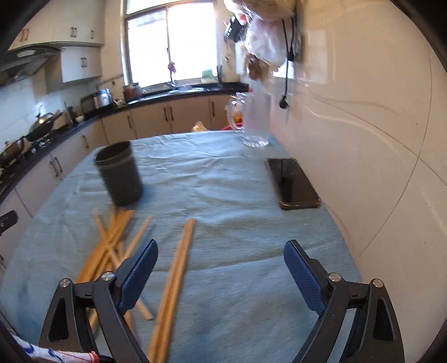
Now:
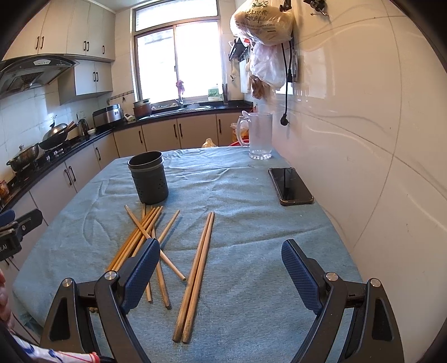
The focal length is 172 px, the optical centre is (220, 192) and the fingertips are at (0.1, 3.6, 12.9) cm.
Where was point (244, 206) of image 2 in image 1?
[233, 210]
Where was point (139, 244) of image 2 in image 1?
[103, 261]
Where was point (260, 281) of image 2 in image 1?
[248, 321]
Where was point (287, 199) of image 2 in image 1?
[288, 202]
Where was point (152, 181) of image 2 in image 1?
[122, 178]
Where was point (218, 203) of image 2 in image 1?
[201, 206]
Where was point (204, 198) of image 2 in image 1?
[184, 198]
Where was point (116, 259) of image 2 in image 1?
[82, 277]
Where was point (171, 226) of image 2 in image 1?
[142, 237]
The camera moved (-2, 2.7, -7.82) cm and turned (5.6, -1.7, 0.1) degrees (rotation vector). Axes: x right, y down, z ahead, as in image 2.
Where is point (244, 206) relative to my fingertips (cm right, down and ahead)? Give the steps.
Same point in image 1: (233, 210)
Lens distortion: small
Without the rotation = (233, 210) rotated by (-5.6, 1.7, -0.1) degrees = (238, 227)
Parallax in y = 227 − 206 = 21 px
Pixels from centre = 227 − 192 = 35 px
Depth = (focal length × move down − pixels from centre × move ahead) / parallax = (172 × 2.7 − 35 × (-7.82)) / 21 = (464.4 − (-273.7)) / 21 = 738.1 / 21 = 35.1 cm
Right of the camera = (x − centre x) × depth / focal length = (244 − 220) × 35.1 / 172 = 4.9 cm
Down from the camera = (y − centre y) × depth / focal length = (206 − 192) × 35.1 / 172 = 2.9 cm
Offset = (right, down, depth) − fingertips = (4.9, 2.9, 35.1) − (0.1, 3.6, 12.9) = (4.8, -0.7, 22.2) cm
Is that point where the fingertips would close? no
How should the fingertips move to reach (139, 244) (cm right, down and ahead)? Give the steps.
Same point in image 1: (103, 261)
Lens distortion: too large to triangulate
Estimated depth ≈ 25.4 cm
Right of the camera ≈ -13.5 cm
Down from the camera ≈ 8.6 cm
Offset = (right, down, depth) − fingertips = (-13.5, 8.6, 25.4) − (0.1, 3.6, 12.9) = (-13.6, 5.0, 12.5) cm
Is that point where the fingertips would close? no
